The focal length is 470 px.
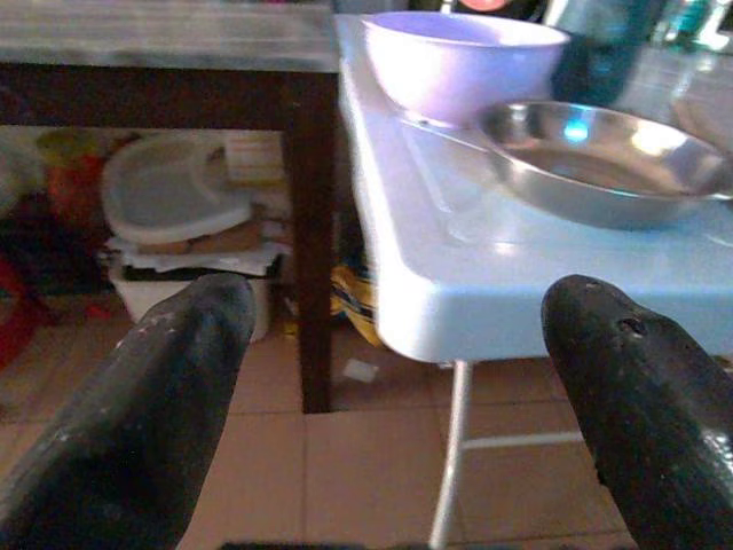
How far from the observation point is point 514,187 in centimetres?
25.3

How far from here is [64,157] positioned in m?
1.006

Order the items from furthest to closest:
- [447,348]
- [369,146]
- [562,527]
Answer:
1. [562,527]
2. [369,146]
3. [447,348]

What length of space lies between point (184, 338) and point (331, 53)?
1.719ft

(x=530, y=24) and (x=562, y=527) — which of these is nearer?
(x=530, y=24)

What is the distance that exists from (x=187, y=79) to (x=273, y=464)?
661mm

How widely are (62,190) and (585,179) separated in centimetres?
110.8

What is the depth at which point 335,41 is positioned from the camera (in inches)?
22.21

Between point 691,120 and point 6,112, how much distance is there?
0.680 metres

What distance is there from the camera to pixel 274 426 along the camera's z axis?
91.0 centimetres

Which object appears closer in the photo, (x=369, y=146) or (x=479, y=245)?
(x=479, y=245)

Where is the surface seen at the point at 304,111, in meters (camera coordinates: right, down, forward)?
(-0.078, -0.195, 0.550)

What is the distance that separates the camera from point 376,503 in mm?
812

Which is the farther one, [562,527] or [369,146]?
[562,527]

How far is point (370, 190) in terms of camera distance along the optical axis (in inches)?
11.32

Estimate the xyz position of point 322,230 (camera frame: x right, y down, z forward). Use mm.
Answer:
(-67, -64, 661)

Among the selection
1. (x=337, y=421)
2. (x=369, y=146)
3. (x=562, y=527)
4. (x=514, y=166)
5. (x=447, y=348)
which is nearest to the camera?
(x=447, y=348)

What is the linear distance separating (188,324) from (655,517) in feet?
0.237

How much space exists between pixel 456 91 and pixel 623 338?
0.271 metres

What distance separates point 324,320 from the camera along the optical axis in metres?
0.778

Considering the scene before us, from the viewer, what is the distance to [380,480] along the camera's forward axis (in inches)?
33.07

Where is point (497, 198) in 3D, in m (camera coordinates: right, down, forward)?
(0.072, -0.043, 0.260)

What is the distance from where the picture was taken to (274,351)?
3.441 feet
